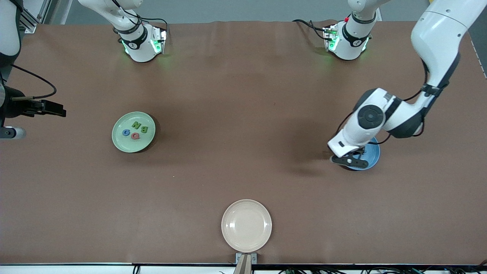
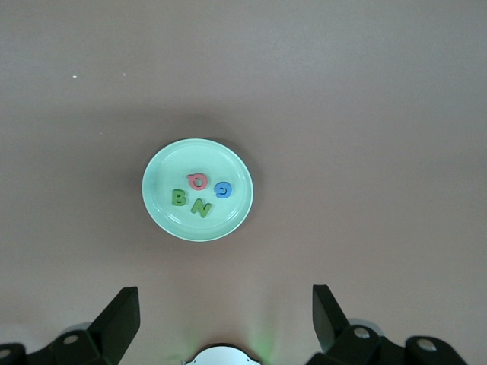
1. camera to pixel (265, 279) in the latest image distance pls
Somewhere near 62.5 cm.
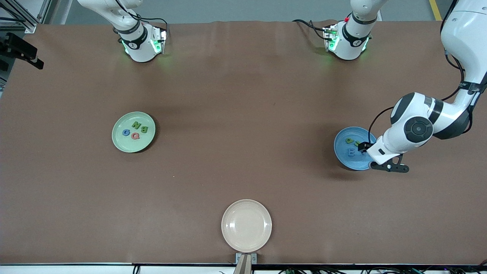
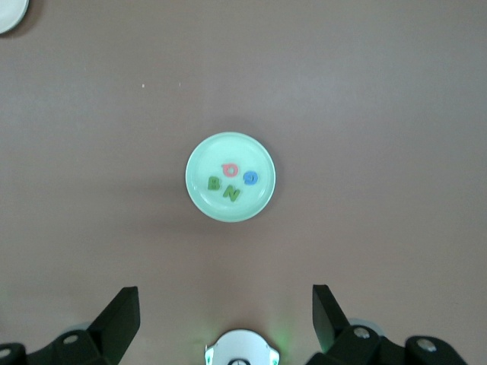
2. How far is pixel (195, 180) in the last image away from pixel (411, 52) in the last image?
My estimate is 53.3 cm.
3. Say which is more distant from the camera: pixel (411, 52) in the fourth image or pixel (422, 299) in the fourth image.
Pixel (422, 299) in the fourth image sits farther back.
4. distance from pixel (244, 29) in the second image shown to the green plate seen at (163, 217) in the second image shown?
Approximately 35.5 cm.
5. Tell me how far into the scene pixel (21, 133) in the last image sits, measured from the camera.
I'd say 67.8 cm.
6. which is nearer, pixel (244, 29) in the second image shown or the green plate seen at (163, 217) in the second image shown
Pixel (244, 29) in the second image shown.
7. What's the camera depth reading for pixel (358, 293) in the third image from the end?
Pixel (358, 293) in the third image from the end sits about 64.3 cm away.
